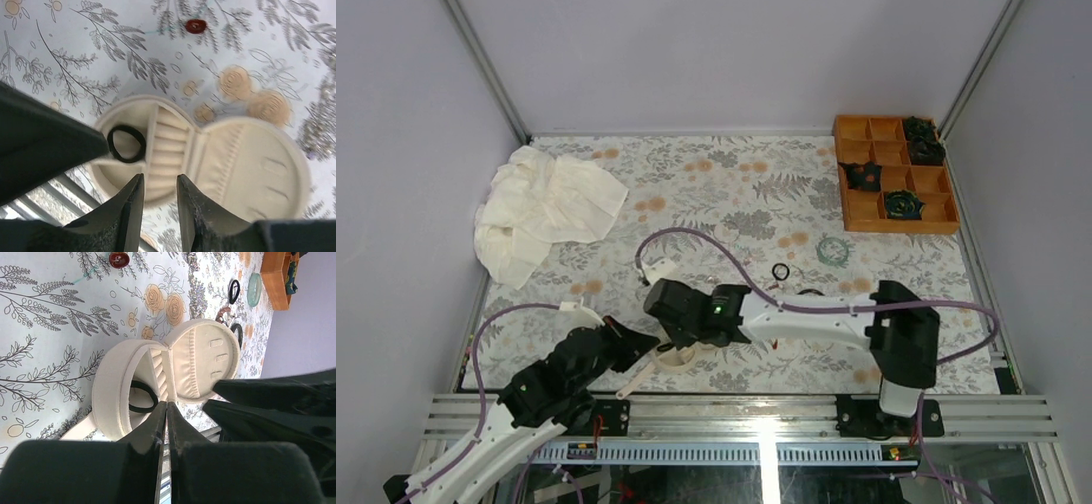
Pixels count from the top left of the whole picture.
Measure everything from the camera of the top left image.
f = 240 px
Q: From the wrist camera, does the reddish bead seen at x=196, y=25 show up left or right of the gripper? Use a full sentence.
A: In the photo, the reddish bead seen at x=196, y=25 is found to the right of the gripper.
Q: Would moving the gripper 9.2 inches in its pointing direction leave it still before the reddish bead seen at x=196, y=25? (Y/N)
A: N
